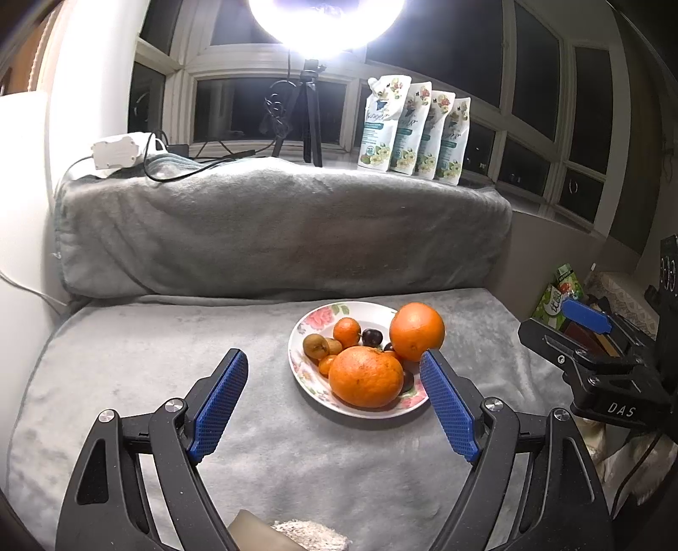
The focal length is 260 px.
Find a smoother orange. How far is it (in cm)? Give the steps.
Position in the image: (417, 331)
Opposite edges: (392, 346), (439, 314)
Apparent size = √((439 − 392)² + (346 − 314)²) = 57 px
Actual size ≈ 6.2 cm
Depth = focal length × actual size ÷ apparent size = 260 × 6.2 ÷ 57 = 28.3 cm
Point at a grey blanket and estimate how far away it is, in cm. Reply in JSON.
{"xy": [140, 352], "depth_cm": 26.2}
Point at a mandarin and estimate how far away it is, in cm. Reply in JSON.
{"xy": [346, 332], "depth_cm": 30.8}
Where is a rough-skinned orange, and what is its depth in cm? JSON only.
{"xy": [365, 377], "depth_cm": 21.5}
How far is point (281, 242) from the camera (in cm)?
34.2
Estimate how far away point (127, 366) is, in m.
0.236
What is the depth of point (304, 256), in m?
0.365
